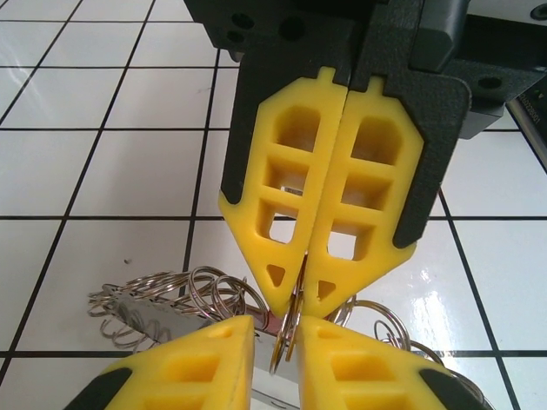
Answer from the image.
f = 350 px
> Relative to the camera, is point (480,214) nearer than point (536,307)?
no
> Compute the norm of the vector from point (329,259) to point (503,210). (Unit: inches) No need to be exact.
approx 10 inches
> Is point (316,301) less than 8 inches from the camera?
yes
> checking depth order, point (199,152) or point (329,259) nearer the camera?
Point (329,259), I think.
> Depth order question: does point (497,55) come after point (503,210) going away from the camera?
no
